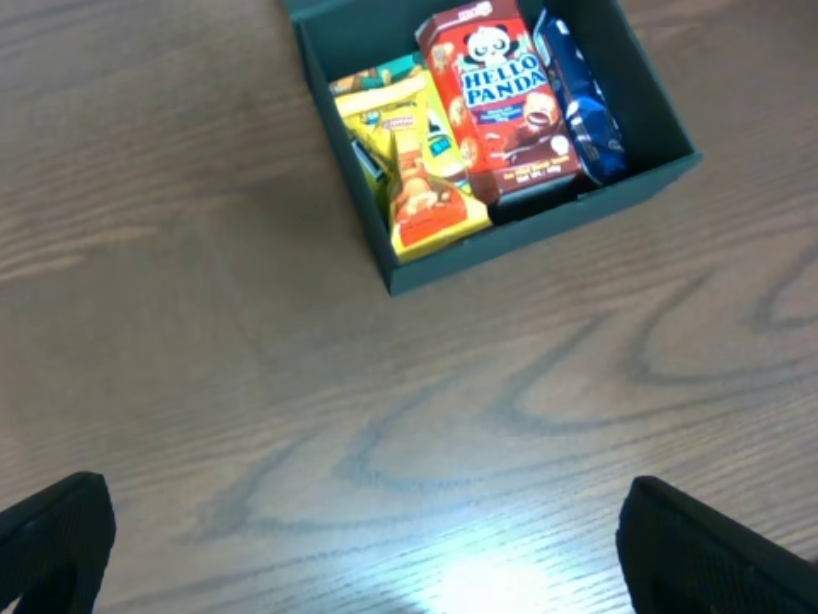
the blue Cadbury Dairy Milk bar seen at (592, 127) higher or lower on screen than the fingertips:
Higher.
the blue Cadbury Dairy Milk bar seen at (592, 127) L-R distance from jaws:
Right 0.159 metres.
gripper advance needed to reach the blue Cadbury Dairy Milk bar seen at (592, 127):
0.326 metres.
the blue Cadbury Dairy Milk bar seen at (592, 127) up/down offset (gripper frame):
Up 0.017 metres.
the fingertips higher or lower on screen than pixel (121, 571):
Higher.
